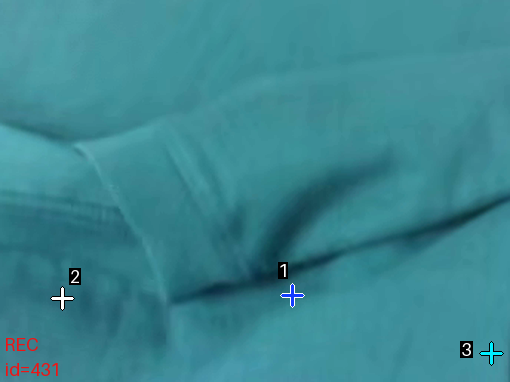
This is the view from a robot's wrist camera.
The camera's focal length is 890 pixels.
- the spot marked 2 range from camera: 11.9 inches
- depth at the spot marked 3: 9.6 inches
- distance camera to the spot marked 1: 11.0 inches
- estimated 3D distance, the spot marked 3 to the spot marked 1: 2.5 inches
